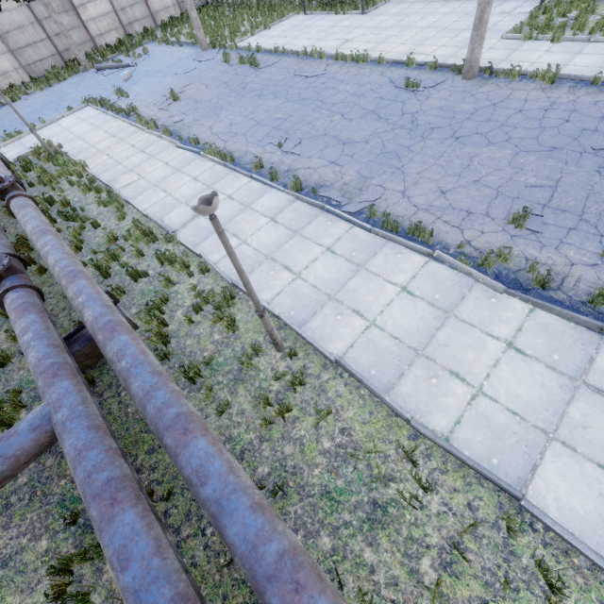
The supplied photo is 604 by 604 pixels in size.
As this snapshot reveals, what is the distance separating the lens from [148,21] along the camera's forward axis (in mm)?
26844

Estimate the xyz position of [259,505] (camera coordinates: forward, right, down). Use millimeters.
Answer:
(3293, -468, 2218)

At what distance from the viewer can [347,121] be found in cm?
1055

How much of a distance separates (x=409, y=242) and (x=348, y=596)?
591 cm

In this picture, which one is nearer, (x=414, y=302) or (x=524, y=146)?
(x=414, y=302)

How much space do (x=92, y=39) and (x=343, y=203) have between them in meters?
31.4

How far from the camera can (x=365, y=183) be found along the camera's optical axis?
8273 millimetres

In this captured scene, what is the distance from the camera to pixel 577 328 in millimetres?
4957

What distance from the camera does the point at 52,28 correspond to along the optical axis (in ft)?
75.7

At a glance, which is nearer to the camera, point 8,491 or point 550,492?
point 550,492

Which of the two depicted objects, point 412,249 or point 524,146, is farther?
point 524,146

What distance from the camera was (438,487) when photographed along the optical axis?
13.3 feet

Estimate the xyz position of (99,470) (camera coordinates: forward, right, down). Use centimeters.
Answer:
(373, -250, 208)

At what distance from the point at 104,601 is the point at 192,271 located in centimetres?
571

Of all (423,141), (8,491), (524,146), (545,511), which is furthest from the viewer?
(423,141)

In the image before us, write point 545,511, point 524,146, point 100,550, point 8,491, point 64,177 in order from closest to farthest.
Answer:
point 545,511 → point 100,550 → point 8,491 → point 524,146 → point 64,177

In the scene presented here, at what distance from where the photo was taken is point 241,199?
890cm

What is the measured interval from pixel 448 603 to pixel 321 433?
232 cm

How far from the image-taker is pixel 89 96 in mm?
18250

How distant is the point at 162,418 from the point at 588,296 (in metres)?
7.10

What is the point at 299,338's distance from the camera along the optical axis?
5.79 metres

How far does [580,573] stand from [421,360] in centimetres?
290

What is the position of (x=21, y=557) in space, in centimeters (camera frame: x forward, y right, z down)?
(446, -415, 377)
